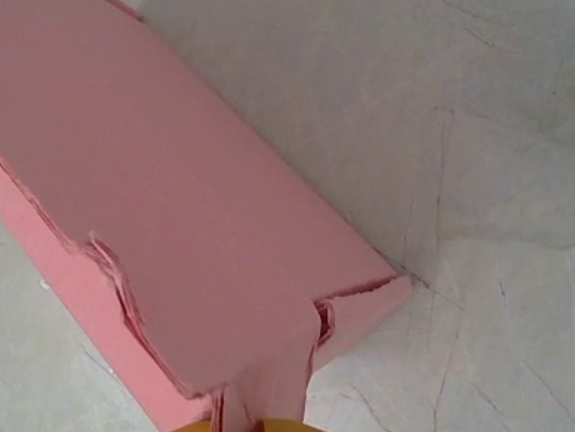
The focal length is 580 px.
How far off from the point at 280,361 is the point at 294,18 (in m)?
0.156

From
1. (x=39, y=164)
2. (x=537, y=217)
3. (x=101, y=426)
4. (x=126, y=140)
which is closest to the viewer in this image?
(x=39, y=164)

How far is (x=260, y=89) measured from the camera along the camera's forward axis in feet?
0.720

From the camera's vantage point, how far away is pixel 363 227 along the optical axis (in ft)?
0.678

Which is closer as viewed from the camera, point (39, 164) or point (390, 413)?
point (39, 164)

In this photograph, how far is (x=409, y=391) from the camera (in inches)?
7.94

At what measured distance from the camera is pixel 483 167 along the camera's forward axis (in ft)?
0.642

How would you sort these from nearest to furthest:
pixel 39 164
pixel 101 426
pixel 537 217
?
pixel 39 164, pixel 537 217, pixel 101 426

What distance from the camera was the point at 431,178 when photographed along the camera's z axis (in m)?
0.201

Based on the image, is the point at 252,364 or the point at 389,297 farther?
the point at 389,297

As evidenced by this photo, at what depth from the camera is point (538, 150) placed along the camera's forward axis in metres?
0.191

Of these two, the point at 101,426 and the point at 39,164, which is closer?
the point at 39,164

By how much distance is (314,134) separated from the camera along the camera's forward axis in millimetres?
213

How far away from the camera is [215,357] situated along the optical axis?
0.253 ft

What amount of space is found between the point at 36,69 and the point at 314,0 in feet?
0.429

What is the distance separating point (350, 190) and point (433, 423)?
8.4 centimetres

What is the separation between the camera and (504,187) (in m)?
0.194

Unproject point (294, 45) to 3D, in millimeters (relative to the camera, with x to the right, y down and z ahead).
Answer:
(2, -62, 216)

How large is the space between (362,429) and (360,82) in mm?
122

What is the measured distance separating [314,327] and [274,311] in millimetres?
10

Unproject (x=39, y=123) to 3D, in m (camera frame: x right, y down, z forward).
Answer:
(-0.040, -0.015, 0.090)

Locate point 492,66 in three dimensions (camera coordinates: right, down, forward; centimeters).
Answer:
(6.6, -4.8, 19.5)
